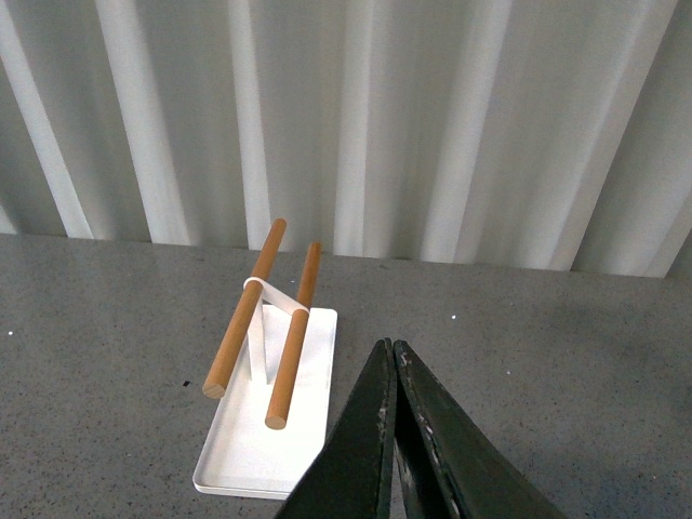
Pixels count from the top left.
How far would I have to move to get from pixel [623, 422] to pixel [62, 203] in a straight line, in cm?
Just about 80.9 cm.
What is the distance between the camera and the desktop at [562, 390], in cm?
I'd say 47.5 cm.
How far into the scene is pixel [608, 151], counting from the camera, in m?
The depth is 0.580 m.
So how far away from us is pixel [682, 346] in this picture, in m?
That's 0.552 m.
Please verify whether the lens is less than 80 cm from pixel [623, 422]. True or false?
true
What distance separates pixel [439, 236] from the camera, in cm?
About 67.1 cm from the camera.
